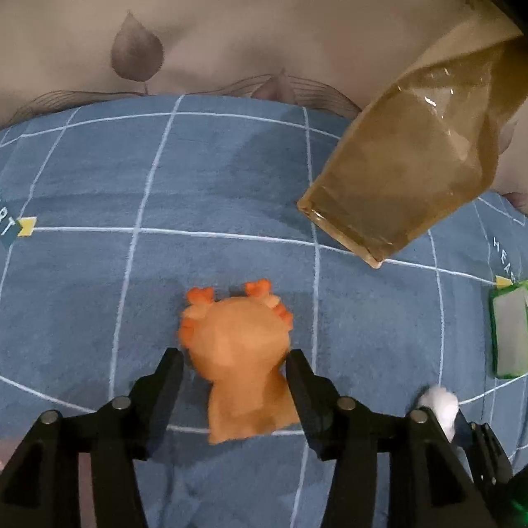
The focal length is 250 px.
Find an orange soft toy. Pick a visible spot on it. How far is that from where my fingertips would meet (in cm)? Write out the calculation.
Where the fingertips would meet: at (233, 351), depth ≈ 13.1 cm
Orange soft toy: at (236, 339), depth ≈ 11.3 cm
Ahead = object depth - fingertip depth = 11.3 - 13.1 = -1.8 cm
Right of the fingertips ≈ 0.2 cm
Down from the fingertips ≈ -1.1 cm
Straight-line distance = sqrt(ahead^2 + right^2 + down^2) = sqrt((-1.8)^2 + 0.2^2 + (-1.1)^2) = 2.1 cm
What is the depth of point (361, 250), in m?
0.170
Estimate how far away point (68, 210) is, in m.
0.166
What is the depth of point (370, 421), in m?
0.063
